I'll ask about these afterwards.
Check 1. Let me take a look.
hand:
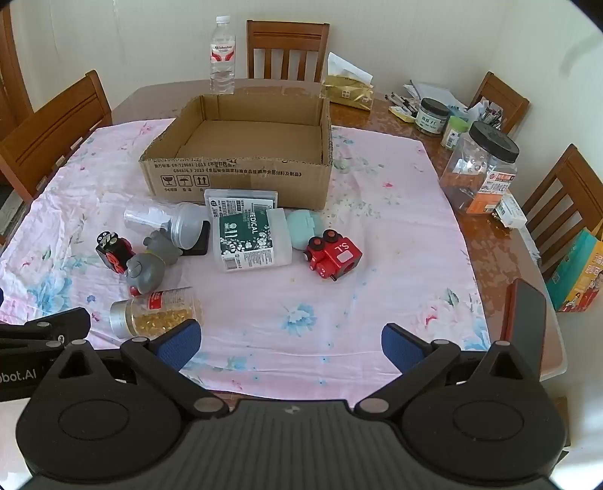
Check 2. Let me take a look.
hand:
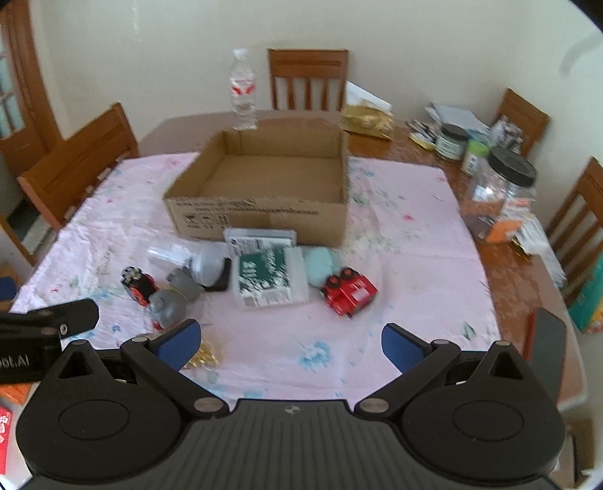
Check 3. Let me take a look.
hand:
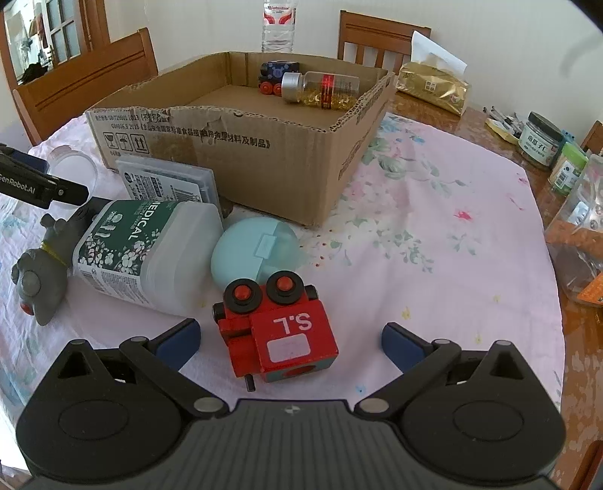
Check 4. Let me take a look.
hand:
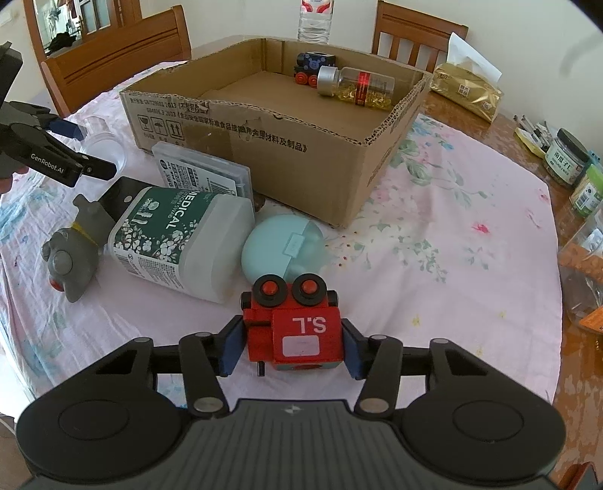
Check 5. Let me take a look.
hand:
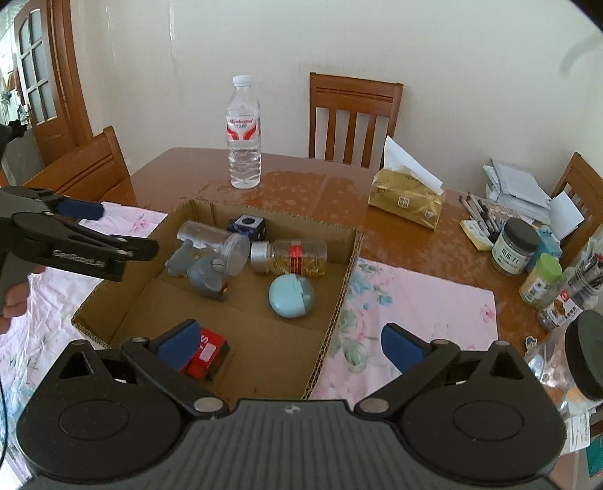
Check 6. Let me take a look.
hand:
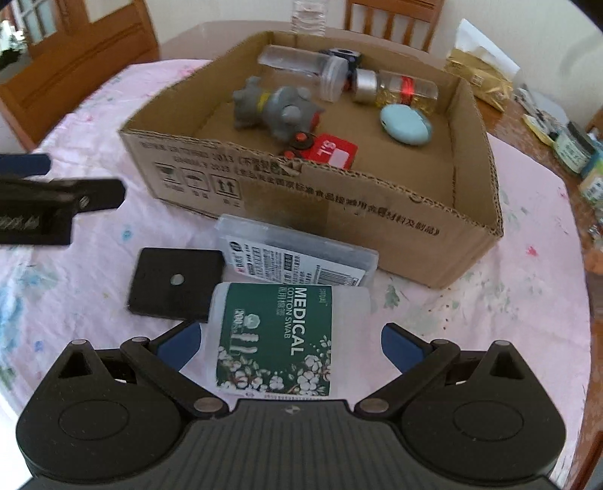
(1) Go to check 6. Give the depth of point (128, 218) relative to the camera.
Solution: 0.213 meters
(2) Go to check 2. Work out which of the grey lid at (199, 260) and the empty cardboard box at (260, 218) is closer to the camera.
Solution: The grey lid
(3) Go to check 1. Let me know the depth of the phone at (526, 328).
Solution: 0.278 meters
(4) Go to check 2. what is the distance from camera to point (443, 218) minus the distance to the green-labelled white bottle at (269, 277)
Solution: 0.122 meters
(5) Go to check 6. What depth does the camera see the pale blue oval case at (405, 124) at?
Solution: 0.229 meters
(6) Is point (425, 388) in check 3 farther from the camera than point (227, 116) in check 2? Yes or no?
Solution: No
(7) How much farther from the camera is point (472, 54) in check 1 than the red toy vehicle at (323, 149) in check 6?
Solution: 0.799 meters
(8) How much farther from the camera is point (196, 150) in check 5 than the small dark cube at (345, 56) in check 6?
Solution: 0.450 meters
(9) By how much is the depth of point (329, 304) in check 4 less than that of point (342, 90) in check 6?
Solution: 0.123 meters
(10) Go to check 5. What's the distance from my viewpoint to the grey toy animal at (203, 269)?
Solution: 0.305 meters
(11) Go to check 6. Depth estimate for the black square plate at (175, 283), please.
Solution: 0.179 meters
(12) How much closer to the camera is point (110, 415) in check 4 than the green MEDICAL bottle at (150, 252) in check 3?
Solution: 0.086 meters
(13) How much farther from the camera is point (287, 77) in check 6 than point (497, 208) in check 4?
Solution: 0.065 meters
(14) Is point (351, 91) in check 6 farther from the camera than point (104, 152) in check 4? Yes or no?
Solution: Yes
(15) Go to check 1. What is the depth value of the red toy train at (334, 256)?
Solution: 0.308 meters
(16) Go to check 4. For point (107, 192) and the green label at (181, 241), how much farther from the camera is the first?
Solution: 0.074 meters
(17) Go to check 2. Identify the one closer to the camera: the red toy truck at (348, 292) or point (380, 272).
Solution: The red toy truck at (348, 292)
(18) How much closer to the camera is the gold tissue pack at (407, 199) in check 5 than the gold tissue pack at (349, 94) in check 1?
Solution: 0.147 meters
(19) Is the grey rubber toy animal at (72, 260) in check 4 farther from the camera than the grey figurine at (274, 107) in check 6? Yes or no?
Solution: No
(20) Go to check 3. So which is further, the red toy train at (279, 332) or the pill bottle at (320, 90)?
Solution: The pill bottle
